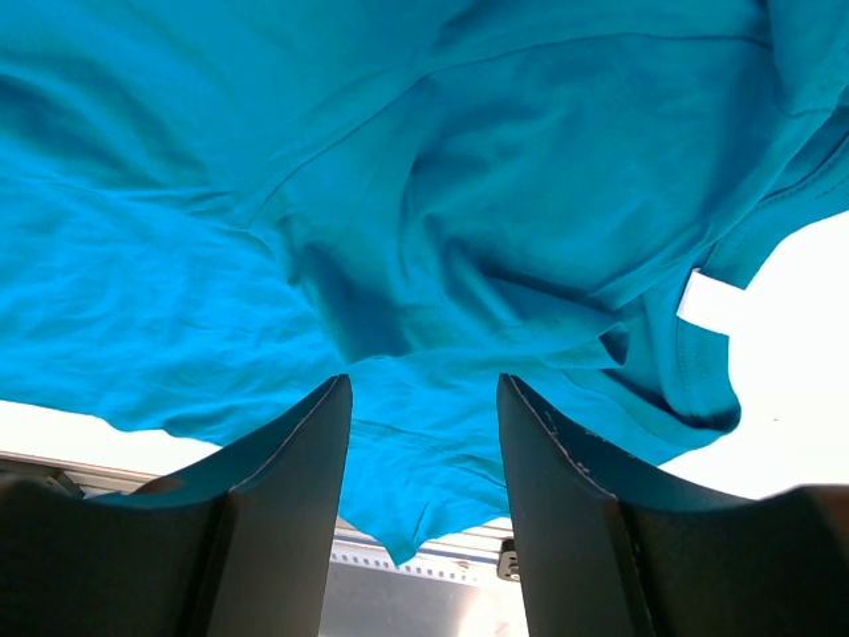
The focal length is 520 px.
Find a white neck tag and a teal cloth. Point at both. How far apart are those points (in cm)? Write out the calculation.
White neck tag: pixel (711, 305), depth ~ 21.1 cm
Teal cloth: pixel (263, 198), depth ~ 21.0 cm
Difference across the image ~ 18.8 cm
Depth difference = 21.1 - 21.0 = 0.1 cm
Distance = sqrt(difference across the image**2 + depth difference**2) = sqrt(18.8**2 + 0.1**2) = 18.8 cm
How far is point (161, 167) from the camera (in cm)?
20.9
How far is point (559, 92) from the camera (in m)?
0.160
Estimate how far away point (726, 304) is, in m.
0.208
